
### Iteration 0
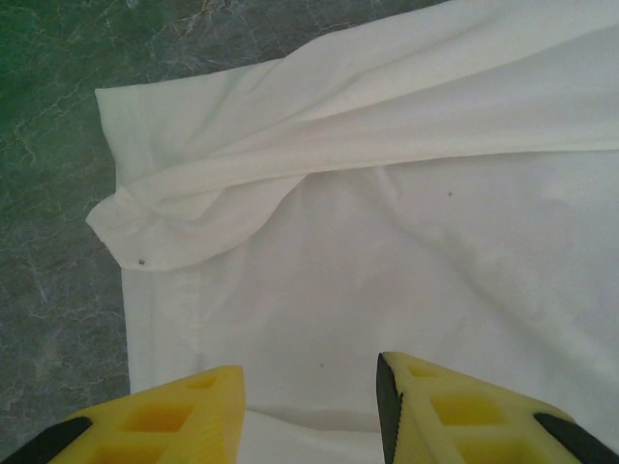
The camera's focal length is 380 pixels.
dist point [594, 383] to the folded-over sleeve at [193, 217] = 6 inches

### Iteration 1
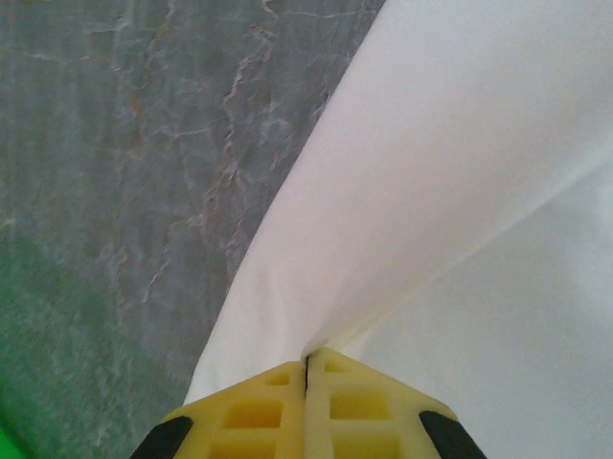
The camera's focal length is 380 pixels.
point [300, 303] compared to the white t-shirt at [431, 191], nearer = the white t-shirt at [431, 191]
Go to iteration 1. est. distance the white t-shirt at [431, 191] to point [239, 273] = 3 inches
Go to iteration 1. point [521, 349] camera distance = 4 inches
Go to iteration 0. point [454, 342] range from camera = 6 inches
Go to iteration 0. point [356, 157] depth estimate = 6 inches
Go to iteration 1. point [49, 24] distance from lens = 6 inches
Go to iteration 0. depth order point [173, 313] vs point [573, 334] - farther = point [173, 313]
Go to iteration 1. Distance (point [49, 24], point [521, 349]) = 9 inches
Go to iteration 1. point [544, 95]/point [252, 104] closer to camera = point [544, 95]
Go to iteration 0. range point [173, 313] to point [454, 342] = 5 inches
